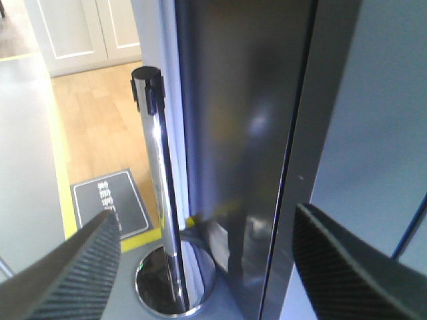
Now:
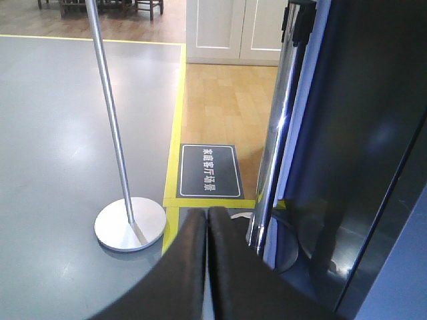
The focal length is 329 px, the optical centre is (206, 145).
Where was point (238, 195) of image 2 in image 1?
[146, 226]
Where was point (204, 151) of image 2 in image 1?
[99, 187]
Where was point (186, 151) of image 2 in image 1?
[79, 193]
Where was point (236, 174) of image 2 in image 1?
[139, 202]
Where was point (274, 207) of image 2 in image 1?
[182, 228]
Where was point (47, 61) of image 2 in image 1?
out of view
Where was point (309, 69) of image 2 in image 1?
[177, 105]
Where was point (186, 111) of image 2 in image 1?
[66, 141]
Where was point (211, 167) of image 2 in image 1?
[111, 203]
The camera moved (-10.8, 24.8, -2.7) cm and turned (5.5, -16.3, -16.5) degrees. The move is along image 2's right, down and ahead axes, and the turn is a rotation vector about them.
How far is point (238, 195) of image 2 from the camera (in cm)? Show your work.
In image 1: (146, 226)
Lens distortion: small
With the camera's turn undone = (146, 226) rotated by (-5.5, 16.3, 16.5) degrees = (214, 251)
Parallax in y = 251 - 195 = 56 px
Pixels from centre = 251 - 145 = 106 px
Depth = (focal length * move down - pixels from centre * move ahead) / parallax = (329 * 24.8 - 106 * (-2.7)) / 56 = (8159.2 - (-286.2)) / 56 = 8445.4 / 56 = 150.8 cm
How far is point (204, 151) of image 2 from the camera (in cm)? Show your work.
In image 1: (99, 187)
Lens distortion: small
With the camera's turn undone = (99, 187) rotated by (-5.5, 16.3, 16.5) degrees = (183, 198)
Parallax in y = 198 - 151 = 47 px
Pixels from centre = 198 - 145 = 53 px
Depth = (focal length * move down - pixels from centre * move ahead) / parallax = (329 * 24.8 - 53 * (-2.7)) / 47 = (8159.2 - (-143.1)) / 47 = 8302.3 / 47 = 176.6 cm
